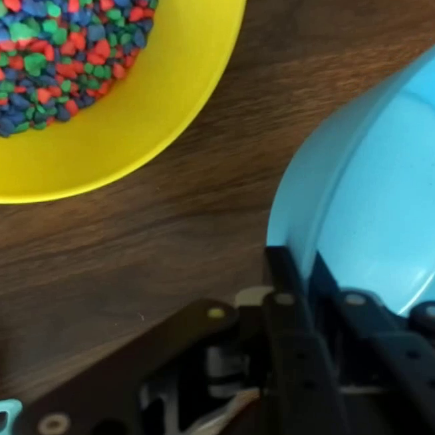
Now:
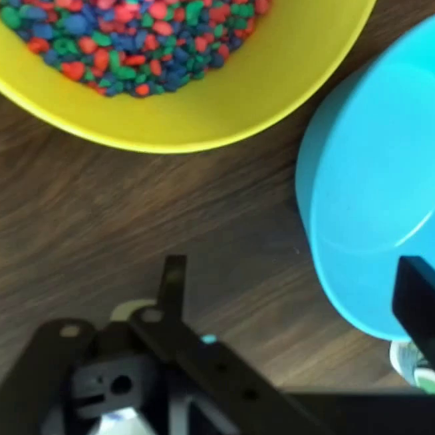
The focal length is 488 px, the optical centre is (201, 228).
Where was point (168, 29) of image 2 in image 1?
[0, 74]
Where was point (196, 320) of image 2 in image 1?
[18, 377]
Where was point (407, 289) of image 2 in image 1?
on the gripper
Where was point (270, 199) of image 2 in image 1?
[117, 261]
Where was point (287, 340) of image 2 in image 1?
hidden
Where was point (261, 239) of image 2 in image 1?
[102, 300]
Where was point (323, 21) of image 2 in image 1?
[165, 100]
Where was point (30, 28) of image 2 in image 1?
out of view
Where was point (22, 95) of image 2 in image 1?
out of view
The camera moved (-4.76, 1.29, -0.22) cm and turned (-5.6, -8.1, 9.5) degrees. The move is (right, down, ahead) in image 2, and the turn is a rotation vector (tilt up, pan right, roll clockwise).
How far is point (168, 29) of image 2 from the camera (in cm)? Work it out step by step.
Match in image 1: (0, 74)
Lens distortion: small
Corrected for the turn = (0, 74) rotated by (5.6, 8.1, -9.5) degrees = (46, 59)
Disparity in x = 46 - 168 = -122 px
Pixels from centre = 46 - 201 = -155 px
Depth = (focal length · move right - pixels from centre · move ahead) / disparity = (488 · (-4.76) - (-155) · (-0.22)) / (-122) = (-2322.88 - 34.1) / (-122) = -2356.98 / (-122) = 19.3 cm
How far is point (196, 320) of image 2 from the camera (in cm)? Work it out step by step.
Match in image 1: (18, 377)
Lens distortion: small
Corrected for the turn = (18, 377) rotated by (5.6, 8.1, -9.5) degrees = (118, 342)
Disparity in x = 118 - 196 = -78 px
Pixels from centre = 118 - 201 = -83 px
Depth = (focal length · move right - pixels from centre · move ahead) / disparity = (488 · (-4.76) - (-83) · (-0.22)) / (-78) = (-2322.88 - 18.26) / (-78) = -2341.14 / (-78) = 30.0 cm
